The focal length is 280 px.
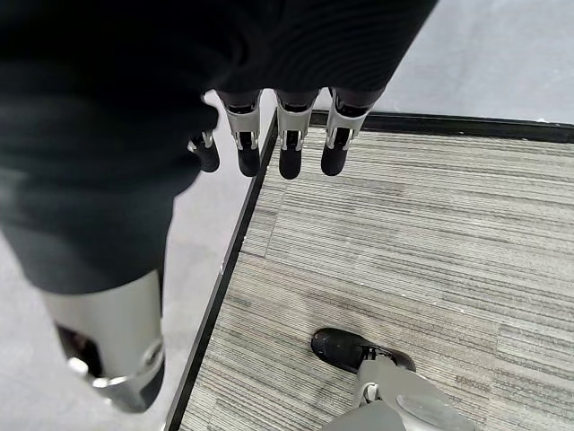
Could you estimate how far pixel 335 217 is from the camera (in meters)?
0.670

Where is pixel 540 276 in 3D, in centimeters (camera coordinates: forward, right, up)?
(51.8, 49.8, -8.8)

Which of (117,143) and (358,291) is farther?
(358,291)

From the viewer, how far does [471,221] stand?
579mm

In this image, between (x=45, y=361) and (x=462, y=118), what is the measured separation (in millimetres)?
830

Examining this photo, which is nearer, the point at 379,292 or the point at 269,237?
the point at 379,292

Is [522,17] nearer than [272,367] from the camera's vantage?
Yes

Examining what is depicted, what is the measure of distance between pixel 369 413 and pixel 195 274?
0.410m

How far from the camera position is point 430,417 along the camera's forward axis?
239 millimetres

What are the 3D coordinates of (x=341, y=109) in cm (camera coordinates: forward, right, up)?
(12.6, 3.1, 5.3)

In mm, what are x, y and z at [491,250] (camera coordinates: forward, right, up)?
(553, 432, -44)

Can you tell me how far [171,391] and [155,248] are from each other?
2.068 ft

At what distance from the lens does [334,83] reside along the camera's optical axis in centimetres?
8.7

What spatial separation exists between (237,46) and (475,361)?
25.51 inches

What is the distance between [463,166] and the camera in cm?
61.5

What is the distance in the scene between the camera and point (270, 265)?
683 millimetres

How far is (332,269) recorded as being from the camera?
0.634 metres

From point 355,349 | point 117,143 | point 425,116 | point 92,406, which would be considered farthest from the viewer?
point 425,116

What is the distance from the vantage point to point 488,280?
1.771 ft

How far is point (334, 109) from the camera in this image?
0.131 m

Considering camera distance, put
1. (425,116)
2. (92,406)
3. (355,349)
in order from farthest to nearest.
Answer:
(425,116), (355,349), (92,406)

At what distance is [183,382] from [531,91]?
2.879ft

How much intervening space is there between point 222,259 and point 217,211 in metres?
0.118
